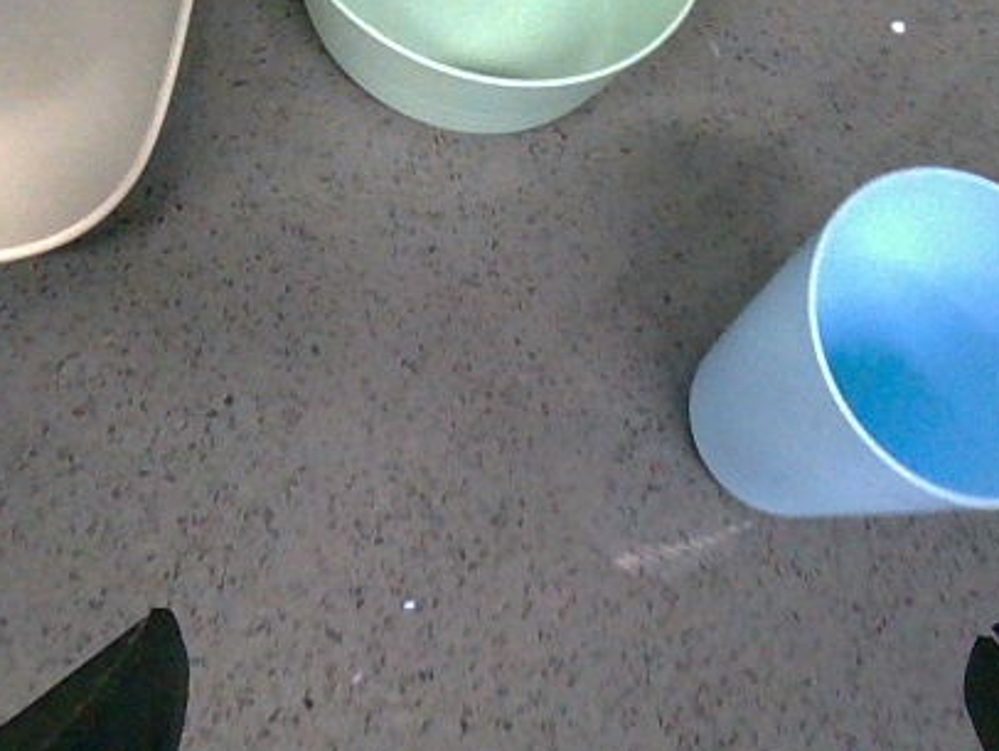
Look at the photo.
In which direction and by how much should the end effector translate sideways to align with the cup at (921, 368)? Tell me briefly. About 109 mm right.
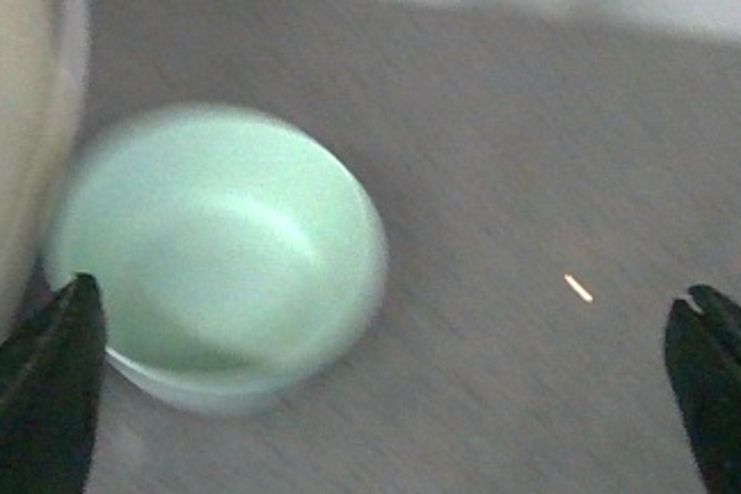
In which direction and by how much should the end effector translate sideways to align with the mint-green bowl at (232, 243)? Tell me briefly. About 37 mm left.
